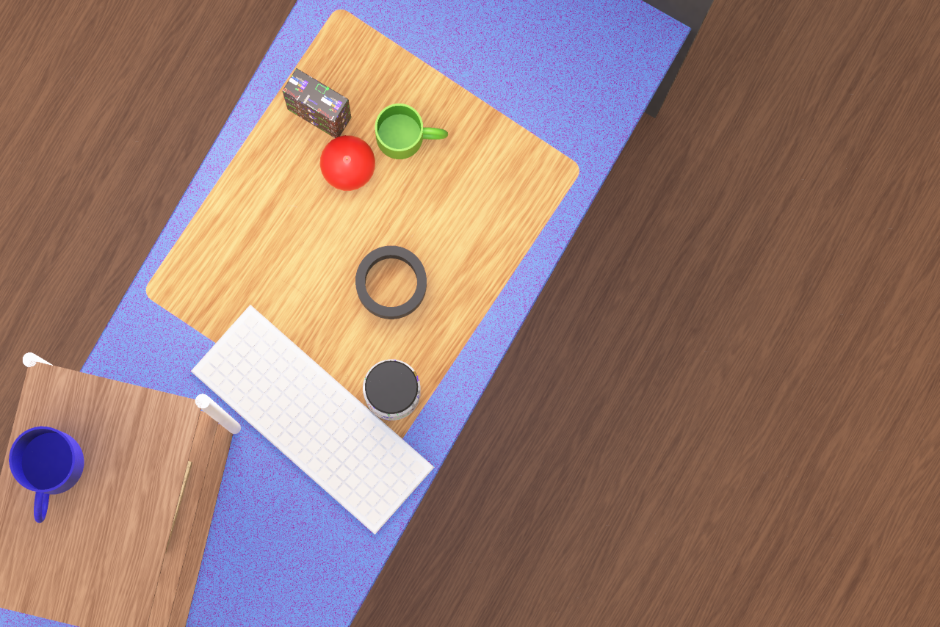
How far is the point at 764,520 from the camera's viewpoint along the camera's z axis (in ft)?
17.066

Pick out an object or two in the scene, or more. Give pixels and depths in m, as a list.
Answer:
- mug (402,131): 4.417 m
- box (316,103): 4.251 m

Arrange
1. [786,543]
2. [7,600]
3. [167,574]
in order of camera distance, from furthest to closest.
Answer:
[786,543]
[167,574]
[7,600]

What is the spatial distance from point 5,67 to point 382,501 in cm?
133.1

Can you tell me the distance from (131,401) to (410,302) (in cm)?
70.3

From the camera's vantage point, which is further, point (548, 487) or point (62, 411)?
point (548, 487)

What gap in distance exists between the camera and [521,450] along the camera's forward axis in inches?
204.97

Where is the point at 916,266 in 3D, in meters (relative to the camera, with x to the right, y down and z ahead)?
(0.780, -0.083, 5.246)

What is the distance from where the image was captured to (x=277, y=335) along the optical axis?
4377 millimetres

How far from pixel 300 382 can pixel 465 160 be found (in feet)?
1.334

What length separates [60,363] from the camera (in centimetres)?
520.8

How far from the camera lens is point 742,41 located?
5277mm

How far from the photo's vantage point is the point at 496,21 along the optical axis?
4439 millimetres

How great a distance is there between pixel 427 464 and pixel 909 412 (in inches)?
46.92

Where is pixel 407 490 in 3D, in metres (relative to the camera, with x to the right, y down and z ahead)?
(-0.090, 0.257, 4.360)

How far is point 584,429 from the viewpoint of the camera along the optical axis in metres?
5.211

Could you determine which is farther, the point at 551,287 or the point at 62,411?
the point at 551,287

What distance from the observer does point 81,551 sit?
3.729 m
